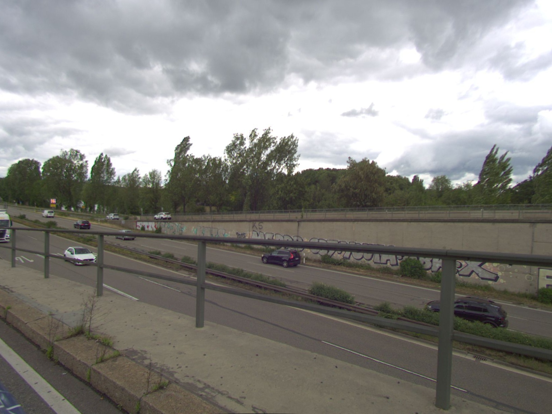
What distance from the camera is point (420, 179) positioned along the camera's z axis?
140 feet

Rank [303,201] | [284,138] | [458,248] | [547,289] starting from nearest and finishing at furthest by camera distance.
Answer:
1. [547,289]
2. [458,248]
3. [303,201]
4. [284,138]

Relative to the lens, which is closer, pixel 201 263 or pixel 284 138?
pixel 201 263

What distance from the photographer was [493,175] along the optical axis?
38580 mm

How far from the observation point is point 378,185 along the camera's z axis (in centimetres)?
4532

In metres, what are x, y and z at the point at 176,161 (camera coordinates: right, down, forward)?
(-21.12, -9.41, 71.93)

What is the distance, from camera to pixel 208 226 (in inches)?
2049

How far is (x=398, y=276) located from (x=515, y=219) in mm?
10360

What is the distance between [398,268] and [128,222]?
55.2 meters

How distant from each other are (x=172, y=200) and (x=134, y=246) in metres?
30.1

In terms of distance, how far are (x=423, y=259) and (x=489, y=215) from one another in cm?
857

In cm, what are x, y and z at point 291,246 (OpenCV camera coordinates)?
(182, 459, 4172)

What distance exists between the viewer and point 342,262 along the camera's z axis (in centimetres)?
3732

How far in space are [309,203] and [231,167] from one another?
17101mm

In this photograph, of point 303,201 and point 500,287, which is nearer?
point 500,287

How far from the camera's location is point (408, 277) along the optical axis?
32527 millimetres

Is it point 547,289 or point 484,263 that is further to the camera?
point 484,263

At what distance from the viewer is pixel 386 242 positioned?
113 feet

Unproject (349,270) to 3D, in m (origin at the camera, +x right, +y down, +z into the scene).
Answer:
(7.36, 6.19, 35.18)

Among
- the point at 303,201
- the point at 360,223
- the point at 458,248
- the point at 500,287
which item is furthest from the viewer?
the point at 303,201

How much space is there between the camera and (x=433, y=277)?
31.3 metres

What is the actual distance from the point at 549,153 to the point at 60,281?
46.1 m

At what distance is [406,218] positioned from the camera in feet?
131
